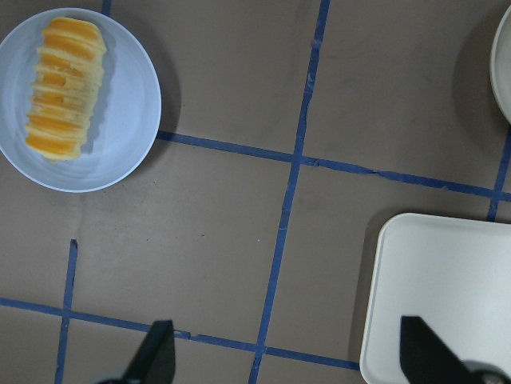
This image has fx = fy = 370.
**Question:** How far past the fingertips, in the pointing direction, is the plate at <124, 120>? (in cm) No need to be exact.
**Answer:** Close to 28 cm.

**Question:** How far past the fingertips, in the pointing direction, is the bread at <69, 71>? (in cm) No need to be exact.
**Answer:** Close to 24 cm.

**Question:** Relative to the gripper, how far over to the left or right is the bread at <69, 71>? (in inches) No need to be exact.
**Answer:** It comes to 8 in to the left.

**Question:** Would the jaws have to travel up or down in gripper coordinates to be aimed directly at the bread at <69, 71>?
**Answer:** In the tool frame, pointing straight at the bread at <69, 71> requires the gripper to move up.

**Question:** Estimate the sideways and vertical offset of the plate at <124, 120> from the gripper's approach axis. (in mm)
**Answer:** The alignment correction needed for the plate at <124, 120> in the end effector's frame is 165 mm to the left and 110 mm up.

